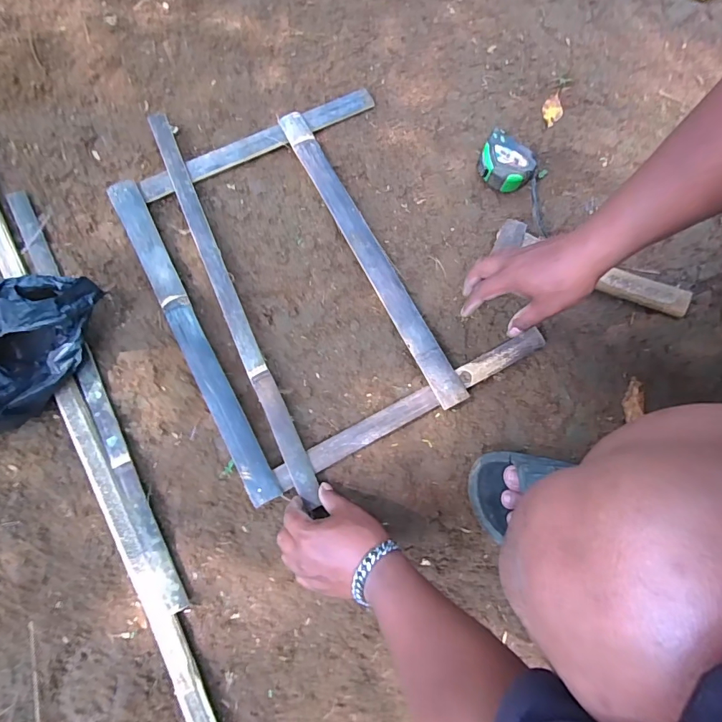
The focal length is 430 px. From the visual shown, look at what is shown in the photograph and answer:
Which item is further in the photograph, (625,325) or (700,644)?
(625,325)

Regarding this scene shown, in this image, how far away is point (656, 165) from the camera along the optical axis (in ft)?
1.153

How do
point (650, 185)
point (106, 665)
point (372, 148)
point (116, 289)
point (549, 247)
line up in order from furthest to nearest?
point (372, 148), point (116, 289), point (106, 665), point (549, 247), point (650, 185)

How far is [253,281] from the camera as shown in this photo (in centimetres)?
59.0

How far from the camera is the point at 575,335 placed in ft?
1.939

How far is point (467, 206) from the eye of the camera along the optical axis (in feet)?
2.042

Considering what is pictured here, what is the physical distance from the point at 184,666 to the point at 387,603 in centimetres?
28.0

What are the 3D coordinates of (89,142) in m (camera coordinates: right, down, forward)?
(-0.394, -0.316, 0.621)

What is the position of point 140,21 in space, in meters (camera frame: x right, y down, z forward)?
(-0.350, -0.540, 0.681)

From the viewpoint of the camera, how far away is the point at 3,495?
519mm

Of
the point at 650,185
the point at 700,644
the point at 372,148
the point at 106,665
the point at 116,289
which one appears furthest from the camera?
the point at 372,148

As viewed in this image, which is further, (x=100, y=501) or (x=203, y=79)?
(x=203, y=79)

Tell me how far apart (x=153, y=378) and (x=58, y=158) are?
1.167 ft

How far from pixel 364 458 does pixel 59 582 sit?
38.7 centimetres

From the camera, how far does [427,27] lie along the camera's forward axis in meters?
0.692

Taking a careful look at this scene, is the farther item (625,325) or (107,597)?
(625,325)

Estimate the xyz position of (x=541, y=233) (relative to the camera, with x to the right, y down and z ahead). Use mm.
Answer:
(258, -183, 614)

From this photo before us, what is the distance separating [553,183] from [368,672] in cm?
70.1

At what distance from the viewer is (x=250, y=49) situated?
2.219ft

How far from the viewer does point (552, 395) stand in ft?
1.859

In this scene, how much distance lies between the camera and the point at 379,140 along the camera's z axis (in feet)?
2.124

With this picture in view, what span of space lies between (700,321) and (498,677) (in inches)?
21.74

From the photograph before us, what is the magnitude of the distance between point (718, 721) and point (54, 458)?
631 mm
